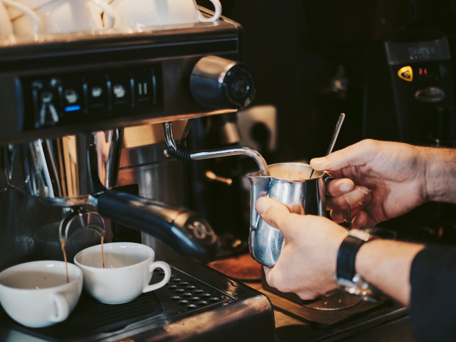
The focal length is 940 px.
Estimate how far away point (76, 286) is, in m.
1.117
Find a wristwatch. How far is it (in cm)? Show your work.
Location: (349, 265)
Endpoints: (351, 229), (354, 294)
Apparent span = √((354 − 351)² + (294 − 229)²) = 65 px
True span ≈ 7.5 cm
Distance from the camera = focal length × true span / apparent span = 940 × 7.5 / 65 = 108.5 cm
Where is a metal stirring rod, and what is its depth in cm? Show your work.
Location: (332, 138)
Endpoints: (309, 179), (344, 114)
Apparent span = √((344 − 309)² + (179 − 114)²) = 74 px
True span ≈ 9.4 cm
Distance from the camera = focal length × true span / apparent span = 940 × 9.4 / 74 = 119.4 cm
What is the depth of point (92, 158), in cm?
107.6
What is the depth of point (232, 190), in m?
1.565
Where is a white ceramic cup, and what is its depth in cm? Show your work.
Location: (119, 271)
Endpoints: (75, 263), (170, 271)
Apparent span = √((170 − 75)² + (271 − 263)²) = 95 px
True span ≈ 11.7 cm
Distance from the camera = focal length × true span / apparent span = 940 × 11.7 / 95 = 115.8 cm
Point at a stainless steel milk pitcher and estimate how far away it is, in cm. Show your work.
Location: (289, 194)
Endpoints: (252, 257), (306, 165)
Apparent span = √((306 − 252)² + (257 − 165)²) = 107 px
True span ≈ 12.7 cm
Distance from the camera = focal length × true span / apparent span = 940 × 12.7 / 107 = 111.6 cm
